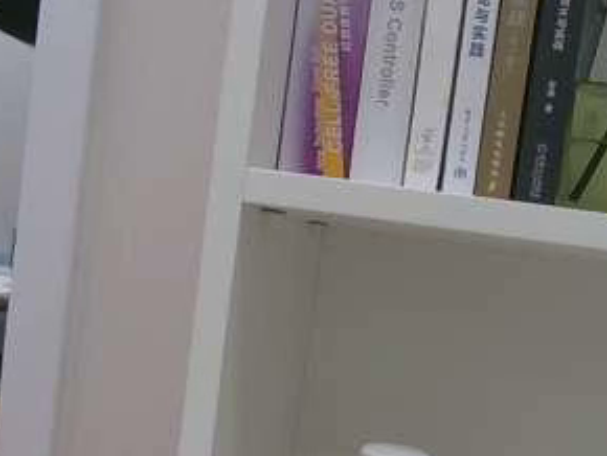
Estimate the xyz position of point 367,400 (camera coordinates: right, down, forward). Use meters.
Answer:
(0.051, 0.138, 0.645)

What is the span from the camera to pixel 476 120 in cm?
45.7

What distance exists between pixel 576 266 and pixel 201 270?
323 millimetres

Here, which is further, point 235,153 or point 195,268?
point 195,268

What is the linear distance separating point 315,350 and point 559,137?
28.6cm

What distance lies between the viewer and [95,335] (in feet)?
2.318

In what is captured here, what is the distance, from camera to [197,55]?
0.697m

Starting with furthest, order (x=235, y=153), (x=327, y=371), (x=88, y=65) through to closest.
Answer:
1. (x=88, y=65)
2. (x=327, y=371)
3. (x=235, y=153)

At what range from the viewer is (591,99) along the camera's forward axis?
0.503 metres

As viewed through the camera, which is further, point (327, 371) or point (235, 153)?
point (327, 371)

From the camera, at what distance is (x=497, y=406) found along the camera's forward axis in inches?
24.65

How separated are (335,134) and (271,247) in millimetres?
77

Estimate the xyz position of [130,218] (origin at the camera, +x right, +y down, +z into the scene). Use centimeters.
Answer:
(-14.3, -0.6, 70.4)

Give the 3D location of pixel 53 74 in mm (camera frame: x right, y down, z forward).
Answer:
(-203, -123, 710)

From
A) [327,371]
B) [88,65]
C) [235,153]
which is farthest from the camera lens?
[88,65]

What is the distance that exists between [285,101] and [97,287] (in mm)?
301

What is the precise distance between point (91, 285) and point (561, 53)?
1.427 feet

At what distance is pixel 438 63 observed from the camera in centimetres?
46.3

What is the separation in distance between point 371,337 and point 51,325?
270 mm

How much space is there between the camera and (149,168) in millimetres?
702

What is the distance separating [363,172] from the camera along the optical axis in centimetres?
47.4

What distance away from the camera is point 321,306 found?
0.656 m
